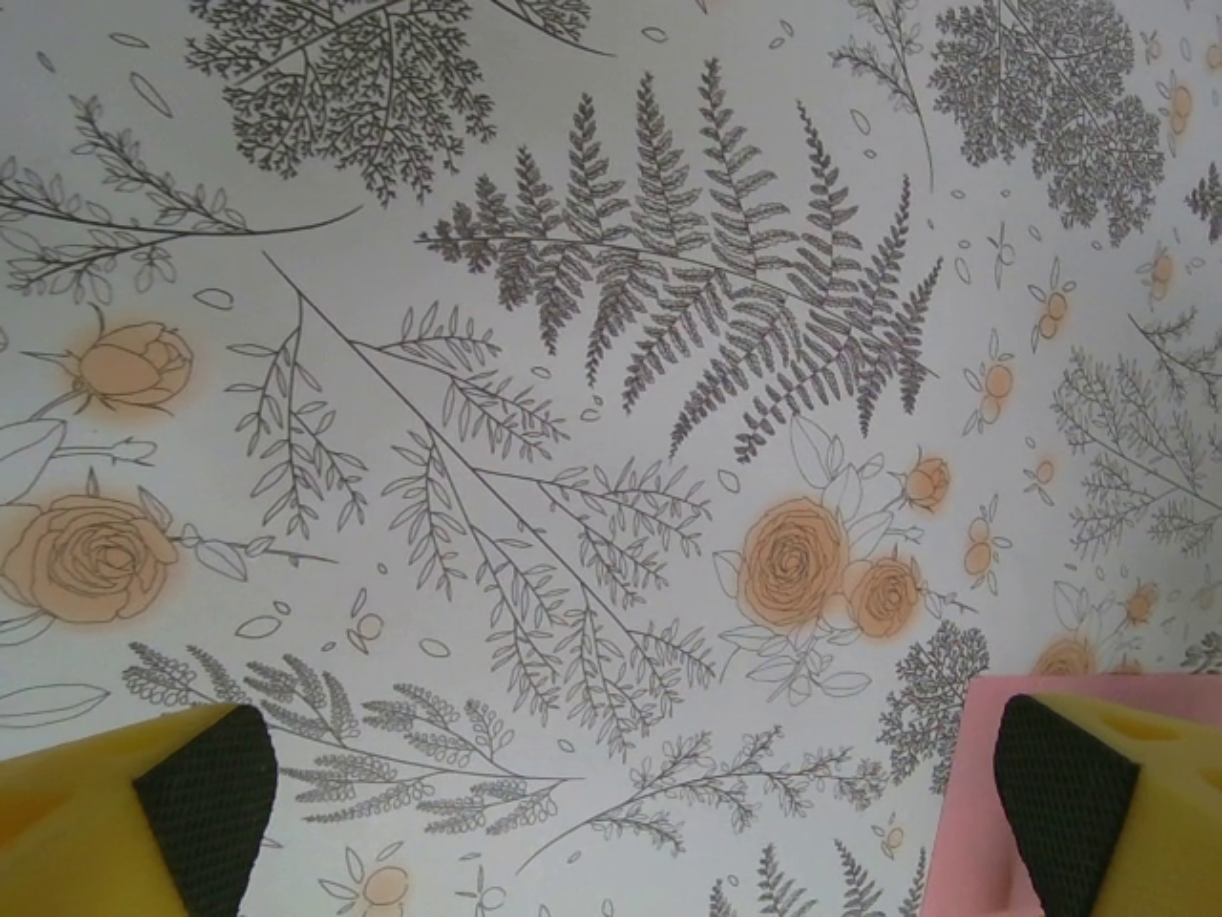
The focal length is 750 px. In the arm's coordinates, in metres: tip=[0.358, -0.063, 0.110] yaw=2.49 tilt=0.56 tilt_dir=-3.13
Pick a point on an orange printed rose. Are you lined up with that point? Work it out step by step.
Orange printed rose: pixel (795, 553)
Going straight down, the gripper lands at: (452, 563)
Gap right in the image ≈ 0.103 m
Gap up in the image ≈ -0.010 m
Image right, in the arm's axes = (cos(yaw), sin(yaw)) = (cos(2.49), sin(2.49)) = (-0.795, 0.606)
Image up, in the arm's axes = (-sin(yaw), cos(yaw)) = (-0.606, -0.795)
Move = gap right × image right + gap up × image up = 0.103 × (-0.795, 0.606) + (-0.010) × (-0.606, -0.795) = (-0.076, 0.070) m
Goal = tip + move = (0.358, -0.063) + (-0.076, 0.070) = (0.282, 0.007) m
Length of the move = √((-0.076)² + 0.070²) = 0.103 m
Lined up (within 0.02 m)? 0.103 ≥ 0.02, so no
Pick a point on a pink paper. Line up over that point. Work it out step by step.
Pink paper: pixel (978, 874)
Going straight down, the gripper lands at: (452, 563)
Gap right in the image ≈ 0.196 m
Gap up in the image ≈ -0.148 m
Image right, in the arm's axes = (cos(yaw), sin(yaw)) = (cos(2.49), sin(2.49)) = (-0.795, 0.606)
Image up, in the arm's axes = (-sin(yaw), cos(yaw)) = (-0.606, -0.795)
Move = gap right × image right + gap up × image up = 0.196 × (-0.795, 0.606) + (-0.148) × (-0.606, -0.795) = (-0.066, 0.236) m
Goal = tip + move = (0.358, -0.063) + (-0.066, 0.236) = (0.292, 0.173) m
Length of the move = √((-0.066)² + 0.236²) = 0.245 m
Lined up before moving (within 0.02 m)? 0.245 ≥ 0.02, so no
